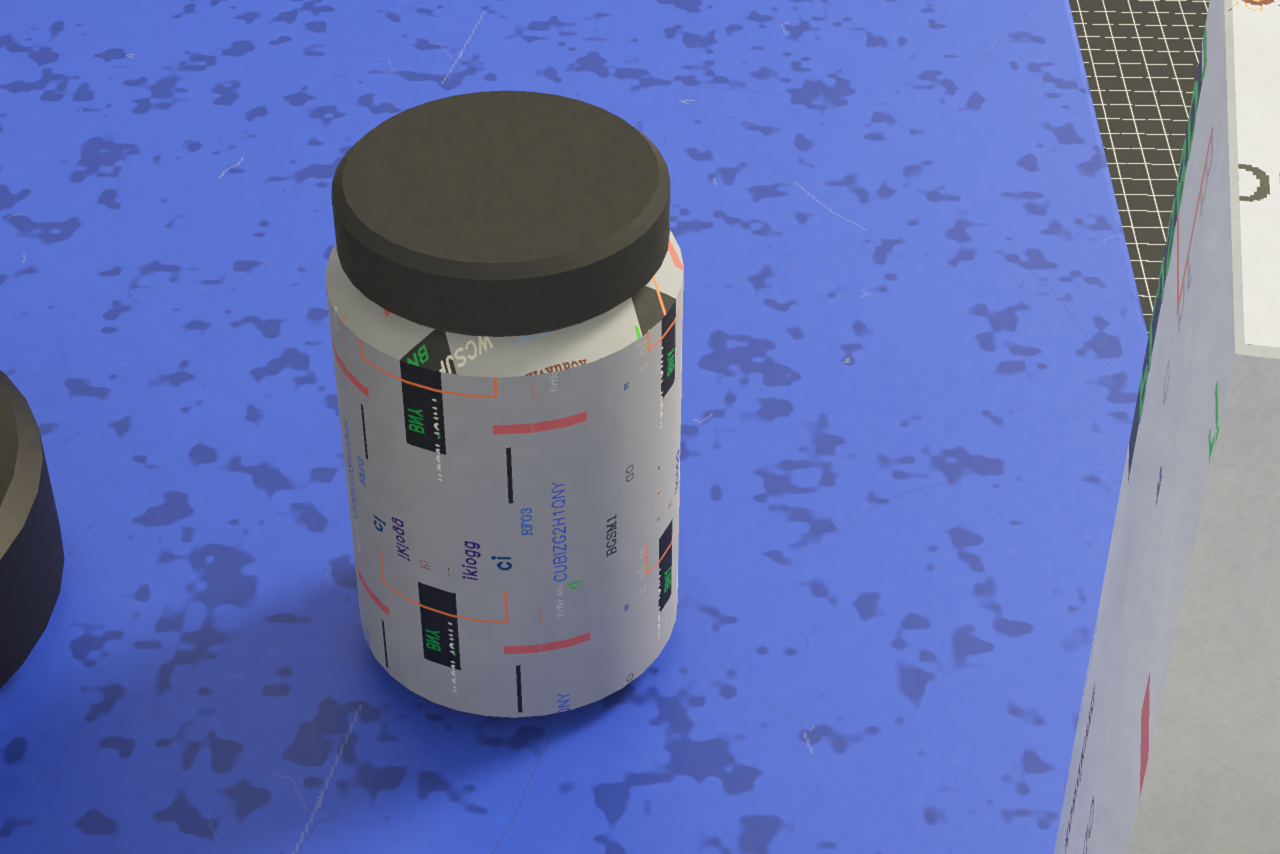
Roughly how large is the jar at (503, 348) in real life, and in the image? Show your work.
Physical size ≈ 11.7 cm
Endpoints: (496, 716), (508, 91)
Size in pixels = sqrt((508 - 496)^2 + (716 - 91)^2) = 625 px
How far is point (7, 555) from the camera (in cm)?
42.5
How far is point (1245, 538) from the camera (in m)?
0.23
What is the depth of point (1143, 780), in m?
0.25
